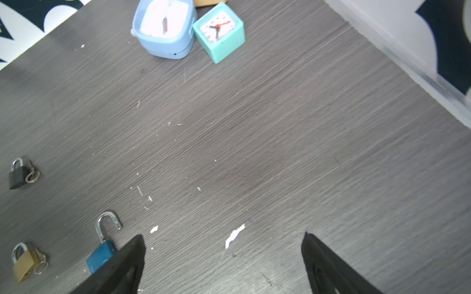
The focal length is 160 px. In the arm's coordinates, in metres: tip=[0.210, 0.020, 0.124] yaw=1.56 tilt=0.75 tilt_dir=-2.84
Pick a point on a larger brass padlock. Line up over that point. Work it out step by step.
Larger brass padlock: at (30, 257)
Where the gripper would land: (249, 214)
Gap right in the image ≈ -0.335 m
Gap up in the image ≈ -0.064 m
Image right, in the arm's axes = (cos(yaw), sin(yaw)) = (cos(1.56), sin(1.56)) = (0.011, 1.000)
Image up, in the arm's axes = (-sin(yaw), cos(yaw)) = (-1.000, 0.011)
Move = gap right × image right + gap up × image up = -0.335 × (0.011, 1.000) + (-0.064) × (-1.000, 0.011) = (0.060, -0.336) m
Goal = tip + move = (0.210, 0.020) + (0.060, -0.336) = (0.270, -0.316) m
Distance to move = √(0.060² + (-0.336)²) = 0.341 m
Already lined up (within 0.02 m)? 0.341 ≥ 0.02, so no
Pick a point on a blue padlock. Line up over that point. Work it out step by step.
Blue padlock: at (105, 251)
Where the gripper would land: (249, 214)
Gap right in the image ≈ -0.196 m
Gap up in the image ≈ -0.046 m
Image right, in the arm's axes = (cos(yaw), sin(yaw)) = (cos(1.56), sin(1.56)) = (0.011, 1.000)
Image up, in the arm's axes = (-sin(yaw), cos(yaw)) = (-1.000, 0.011)
Move = gap right × image right + gap up × image up = -0.196 × (0.011, 1.000) + (-0.046) × (-1.000, 0.011) = (0.044, -0.197) m
Goal = tip + move = (0.210, 0.020) + (0.044, -0.197) = (0.254, -0.177) m
Distance to move = √(0.044² + (-0.197)²) = 0.202 m
Already lined up (within 0.02 m)? 0.202 ≥ 0.02, so no
